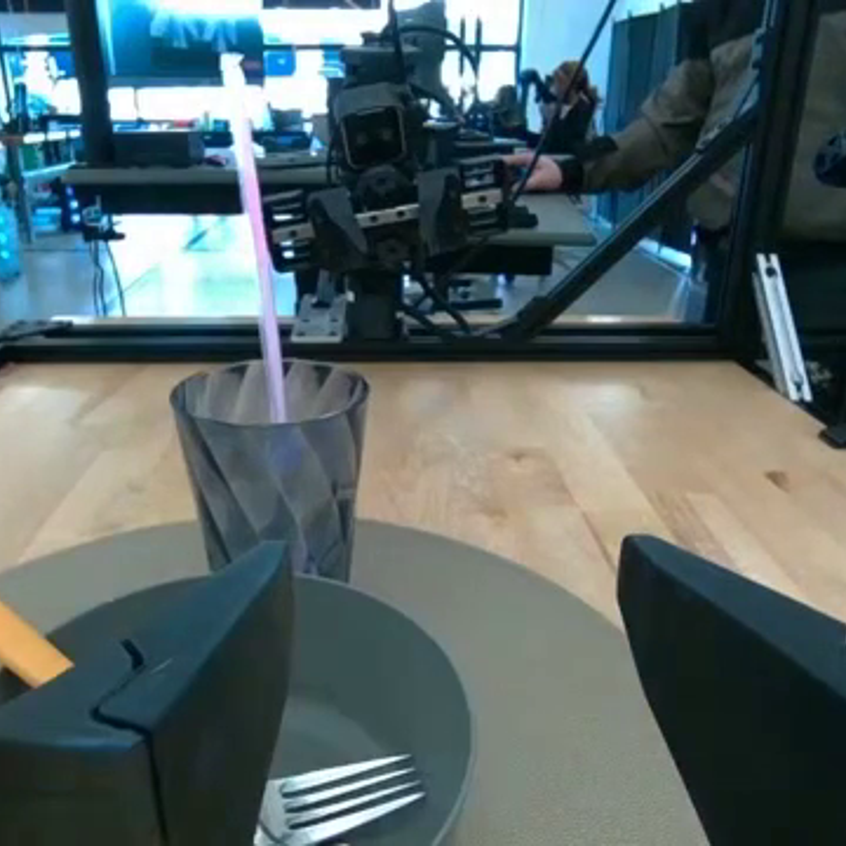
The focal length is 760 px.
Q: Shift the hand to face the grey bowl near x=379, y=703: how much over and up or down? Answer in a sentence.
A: The move is 12mm left and 144mm down.
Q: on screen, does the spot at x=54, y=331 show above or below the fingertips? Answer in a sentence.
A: The spot at x=54, y=331 appears above the fingertips in the photo.
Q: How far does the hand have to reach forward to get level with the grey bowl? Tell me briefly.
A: Roughly 144mm ahead of the tips.
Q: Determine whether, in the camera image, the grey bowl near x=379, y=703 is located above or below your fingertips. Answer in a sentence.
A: The grey bowl near x=379, y=703 appears below the fingertips in the camera image.
